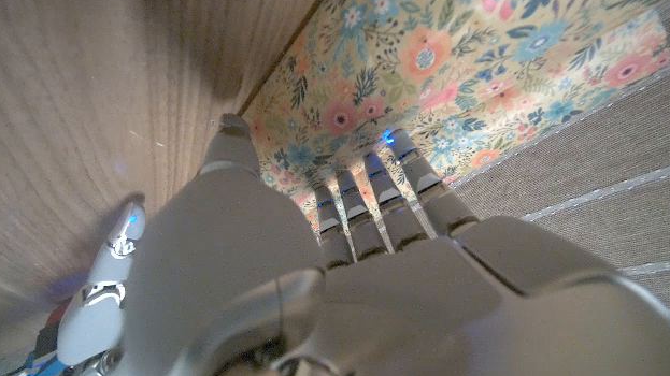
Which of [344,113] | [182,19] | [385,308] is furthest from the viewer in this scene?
[344,113]

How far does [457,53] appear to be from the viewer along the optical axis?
0.100 meters

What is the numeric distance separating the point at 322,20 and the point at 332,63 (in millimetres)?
15

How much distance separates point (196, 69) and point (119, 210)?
0.404 ft

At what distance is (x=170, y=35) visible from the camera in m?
0.087

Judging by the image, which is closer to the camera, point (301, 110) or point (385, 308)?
point (385, 308)

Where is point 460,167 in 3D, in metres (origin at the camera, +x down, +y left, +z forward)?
(-0.011, -0.074, 0.142)

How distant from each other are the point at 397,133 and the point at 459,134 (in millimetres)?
37

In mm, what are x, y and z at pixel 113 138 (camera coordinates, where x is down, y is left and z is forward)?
(-22, 107, 113)

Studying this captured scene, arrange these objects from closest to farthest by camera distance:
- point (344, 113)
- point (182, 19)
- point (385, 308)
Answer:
point (385, 308)
point (182, 19)
point (344, 113)

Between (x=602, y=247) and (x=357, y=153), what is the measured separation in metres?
0.479

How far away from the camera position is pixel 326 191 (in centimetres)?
13.4

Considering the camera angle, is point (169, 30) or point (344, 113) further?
point (344, 113)

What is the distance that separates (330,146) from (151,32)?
8.0 centimetres

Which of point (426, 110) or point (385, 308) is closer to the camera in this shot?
point (385, 308)

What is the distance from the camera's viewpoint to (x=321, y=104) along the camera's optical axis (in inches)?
4.39

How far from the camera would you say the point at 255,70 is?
0.114 metres

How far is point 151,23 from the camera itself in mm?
82

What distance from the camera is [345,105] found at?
4.34 inches

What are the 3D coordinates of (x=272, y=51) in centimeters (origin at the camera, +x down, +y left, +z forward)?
(-5.7, 2.9, 10.9)

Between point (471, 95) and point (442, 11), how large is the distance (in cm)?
4.0

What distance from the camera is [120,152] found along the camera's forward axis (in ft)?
0.397

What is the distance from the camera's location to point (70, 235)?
16.2 centimetres
